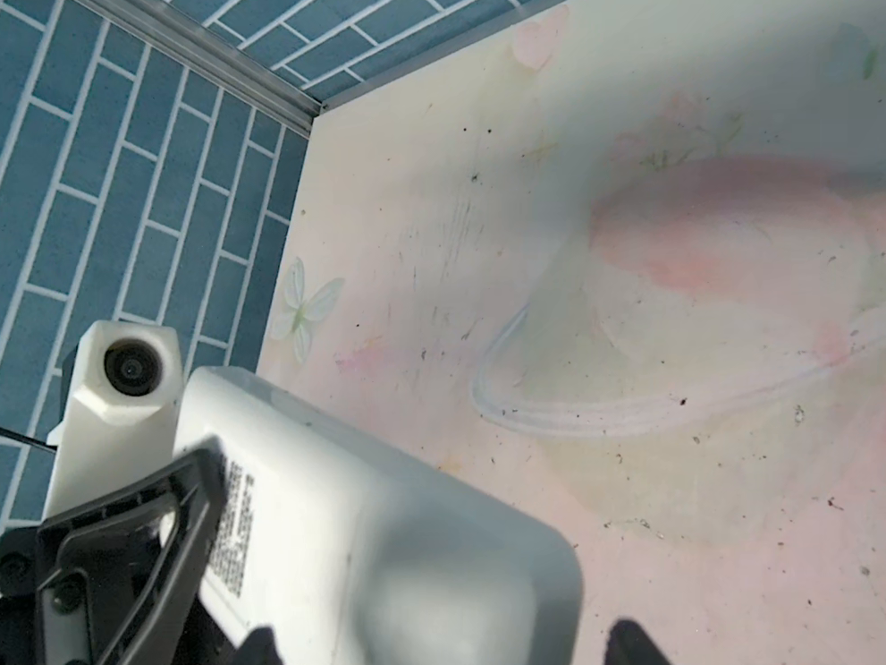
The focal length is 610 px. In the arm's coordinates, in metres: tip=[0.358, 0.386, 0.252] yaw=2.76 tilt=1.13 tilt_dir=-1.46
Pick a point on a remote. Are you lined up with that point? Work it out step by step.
Remote: at (377, 584)
Spot straight below the gripper: (427, 656)
Offset right in the image ≈ -0.006 m
Offset up in the image ≈ 0.010 m
Image right, in the arm's axes = (cos(yaw), sin(yaw)) = (cos(2.76), sin(2.76)) = (-0.928, 0.372)
Image up, in the arm's axes = (-sin(yaw), cos(yaw)) = (-0.372, -0.928)
Move = offset right * image right + offset up * image up = -0.006 * (-0.928, 0.372) + 0.010 * (-0.372, -0.928) = (0.002, -0.012) m
New position = tip + move = (0.358, 0.386) + (0.002, -0.012) = (0.360, 0.374) m
Length of the move = sqrt(0.002^2 + (-0.012)^2) = 0.012 m
Lined up (within 0.02 m)? 0.012 < 0.02, so yes
